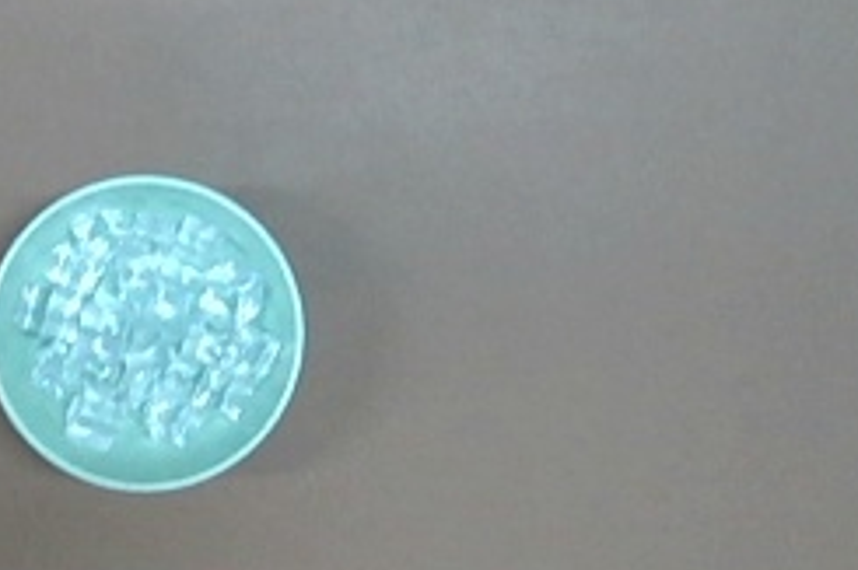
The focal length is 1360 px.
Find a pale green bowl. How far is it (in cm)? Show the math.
Position in the image: (141, 466)
Opposite edges: (145, 176), (145, 491)
Size in pixels = 491 - 176 = 315 px
Actual size: about 13.8 cm
Depth = focal length * actual size / size in pixels = 1360 * 13.8 / 315 = 59.6 cm
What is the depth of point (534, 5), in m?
0.62
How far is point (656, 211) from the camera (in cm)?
63.0
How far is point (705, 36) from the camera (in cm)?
62.3
